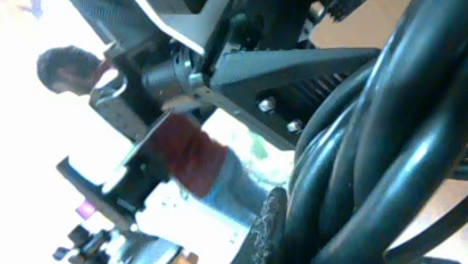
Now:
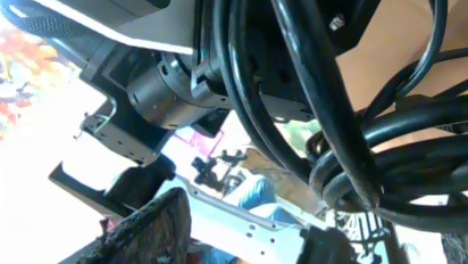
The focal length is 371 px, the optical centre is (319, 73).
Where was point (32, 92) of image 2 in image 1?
out of view
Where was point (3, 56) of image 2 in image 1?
out of view
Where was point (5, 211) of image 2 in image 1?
out of view
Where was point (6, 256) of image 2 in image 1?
out of view
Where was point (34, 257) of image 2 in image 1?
out of view
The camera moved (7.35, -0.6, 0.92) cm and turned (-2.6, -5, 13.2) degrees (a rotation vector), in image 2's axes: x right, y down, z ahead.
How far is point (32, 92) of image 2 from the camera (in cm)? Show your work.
Match in image 1: out of view, so can't triangulate
Estimated depth ≈ 251.5 cm
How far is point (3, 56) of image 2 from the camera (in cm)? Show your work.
Match in image 1: out of view, so can't triangulate
Estimated depth ≈ 244.4 cm
